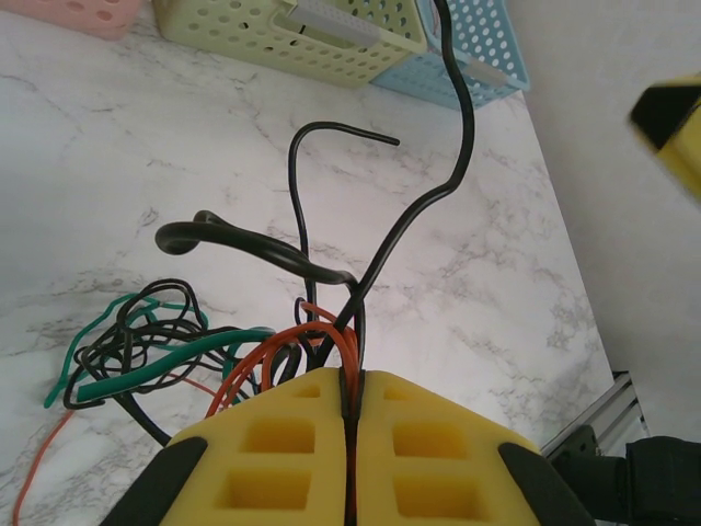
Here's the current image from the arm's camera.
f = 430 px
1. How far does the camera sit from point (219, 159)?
301mm.
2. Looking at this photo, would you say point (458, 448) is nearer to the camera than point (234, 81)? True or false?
True.
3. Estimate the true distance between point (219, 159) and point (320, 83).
144mm.
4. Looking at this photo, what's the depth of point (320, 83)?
391mm.
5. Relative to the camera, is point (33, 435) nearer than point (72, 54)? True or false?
True.
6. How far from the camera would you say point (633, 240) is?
679mm.
